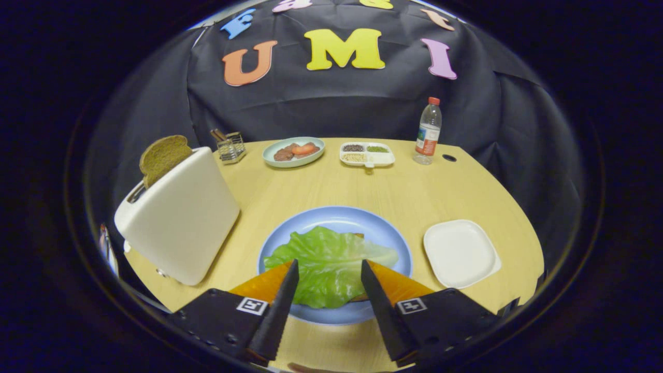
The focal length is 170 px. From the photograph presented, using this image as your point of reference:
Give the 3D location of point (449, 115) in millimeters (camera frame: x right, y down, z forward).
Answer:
(585, -445, 626)

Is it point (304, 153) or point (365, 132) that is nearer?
point (304, 153)

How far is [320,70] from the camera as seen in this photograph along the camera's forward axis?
56.0 cm

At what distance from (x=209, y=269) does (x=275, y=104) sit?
792 mm

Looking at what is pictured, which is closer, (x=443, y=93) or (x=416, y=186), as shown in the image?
(x=416, y=186)

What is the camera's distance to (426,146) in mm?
416

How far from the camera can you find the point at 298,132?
75.5cm

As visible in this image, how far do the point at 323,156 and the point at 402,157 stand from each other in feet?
0.851

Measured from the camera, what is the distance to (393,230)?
232mm

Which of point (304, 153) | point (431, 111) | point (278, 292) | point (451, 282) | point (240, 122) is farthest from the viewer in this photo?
point (240, 122)

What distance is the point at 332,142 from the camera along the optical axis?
0.633 metres

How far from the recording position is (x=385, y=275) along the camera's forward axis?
108 millimetres

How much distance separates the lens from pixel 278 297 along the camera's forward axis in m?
0.075

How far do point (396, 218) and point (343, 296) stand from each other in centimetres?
18.9

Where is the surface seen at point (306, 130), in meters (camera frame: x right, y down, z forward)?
(-0.145, -0.334, 0.749)

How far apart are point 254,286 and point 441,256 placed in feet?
0.831

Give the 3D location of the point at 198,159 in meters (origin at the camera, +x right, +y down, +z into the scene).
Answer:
(-0.204, -0.052, 0.178)

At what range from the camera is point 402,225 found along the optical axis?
0.272m

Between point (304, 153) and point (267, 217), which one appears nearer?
point (267, 217)

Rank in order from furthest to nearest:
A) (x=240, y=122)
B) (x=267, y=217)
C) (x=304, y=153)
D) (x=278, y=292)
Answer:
(x=240, y=122)
(x=304, y=153)
(x=267, y=217)
(x=278, y=292)

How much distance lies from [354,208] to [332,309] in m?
0.180

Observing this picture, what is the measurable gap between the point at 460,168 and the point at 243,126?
1.006 m

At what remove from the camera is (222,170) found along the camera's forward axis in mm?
489
